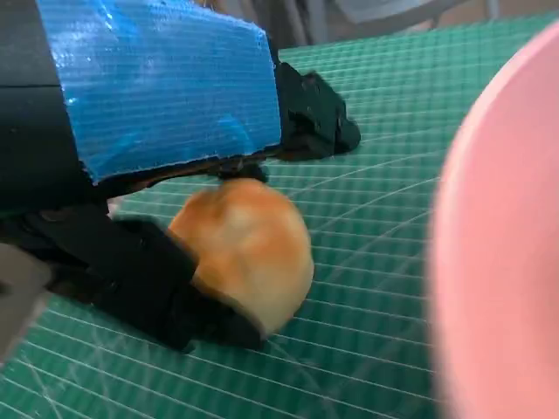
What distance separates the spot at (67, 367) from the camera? It's roughly 17.4 cm from the lens.
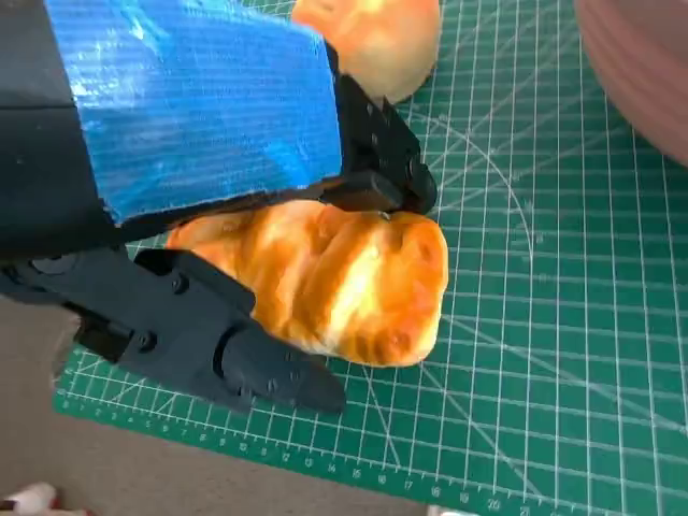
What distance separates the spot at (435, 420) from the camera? It's roughly 15.2 cm from the lens.
